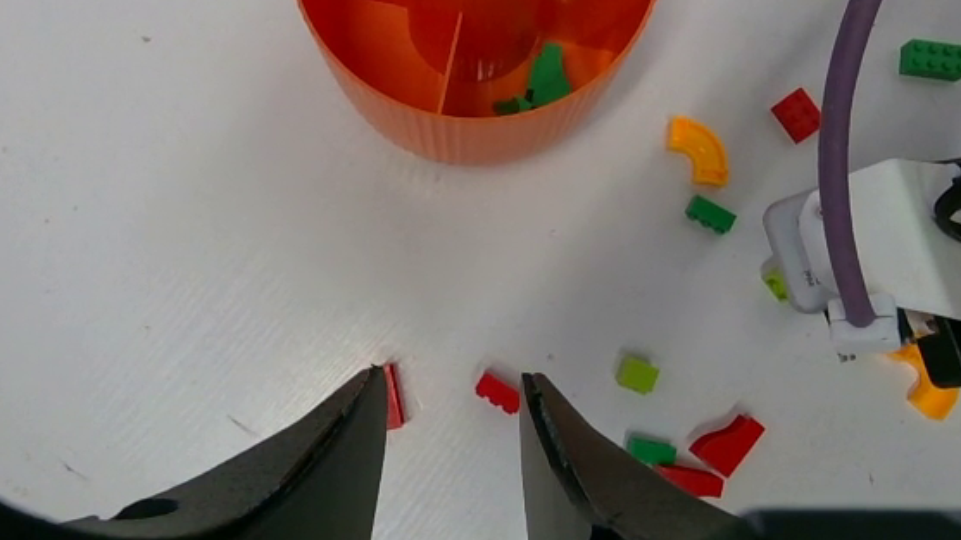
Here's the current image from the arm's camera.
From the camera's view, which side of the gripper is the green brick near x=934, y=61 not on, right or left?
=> left
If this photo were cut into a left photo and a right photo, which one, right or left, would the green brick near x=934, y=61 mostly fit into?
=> right
